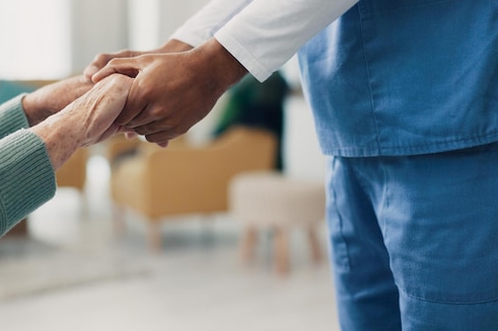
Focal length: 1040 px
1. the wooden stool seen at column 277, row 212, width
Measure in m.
roughly 0.382 m
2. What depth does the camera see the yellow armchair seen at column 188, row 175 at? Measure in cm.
roughly 472.8 cm
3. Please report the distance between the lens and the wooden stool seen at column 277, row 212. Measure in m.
roughly 4.191 m
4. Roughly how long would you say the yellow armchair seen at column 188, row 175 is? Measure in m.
roughly 0.784 m
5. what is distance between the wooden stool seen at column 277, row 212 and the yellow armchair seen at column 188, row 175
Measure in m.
roughly 0.658 m
